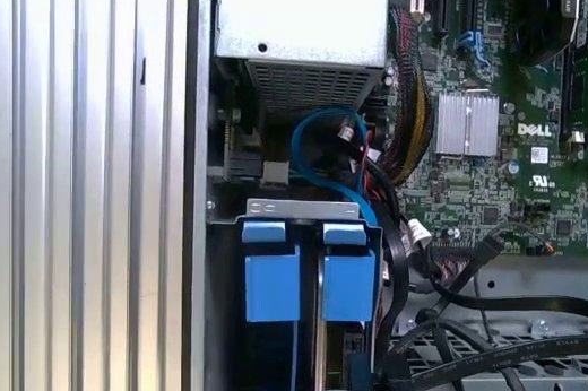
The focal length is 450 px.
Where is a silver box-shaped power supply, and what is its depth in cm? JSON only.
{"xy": [305, 18], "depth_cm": 16.1}
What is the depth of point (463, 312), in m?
0.33
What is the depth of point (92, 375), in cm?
31.7
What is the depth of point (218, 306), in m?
0.20
